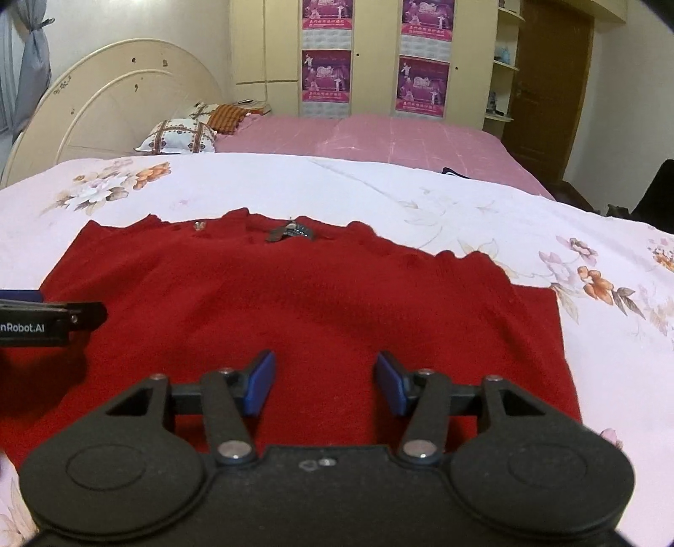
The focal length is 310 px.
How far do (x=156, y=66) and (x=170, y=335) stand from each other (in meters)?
1.884

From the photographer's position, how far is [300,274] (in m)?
0.200

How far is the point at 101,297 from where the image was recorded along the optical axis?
0.183m

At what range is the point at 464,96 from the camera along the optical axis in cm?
197.1

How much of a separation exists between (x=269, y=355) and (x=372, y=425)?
5.6cm

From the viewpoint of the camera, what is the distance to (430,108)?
82.81 inches

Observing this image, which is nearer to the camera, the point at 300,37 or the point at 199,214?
the point at 199,214

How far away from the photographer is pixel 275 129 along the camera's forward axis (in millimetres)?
1639

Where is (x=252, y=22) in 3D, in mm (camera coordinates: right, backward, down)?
(-620, -1784, -2123)

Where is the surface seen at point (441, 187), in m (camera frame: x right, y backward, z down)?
(0.143, -0.372, -0.128)

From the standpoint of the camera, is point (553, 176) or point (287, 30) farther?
point (553, 176)

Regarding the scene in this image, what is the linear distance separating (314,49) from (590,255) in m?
2.478

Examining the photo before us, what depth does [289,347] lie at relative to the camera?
0.532ft

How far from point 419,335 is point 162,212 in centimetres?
31.0

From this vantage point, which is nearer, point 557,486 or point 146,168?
point 557,486

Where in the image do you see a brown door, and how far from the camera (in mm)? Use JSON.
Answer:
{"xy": [548, 93], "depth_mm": 2009}

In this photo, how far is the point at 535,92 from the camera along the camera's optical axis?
2.053 m

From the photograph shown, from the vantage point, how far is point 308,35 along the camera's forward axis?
6.058 ft
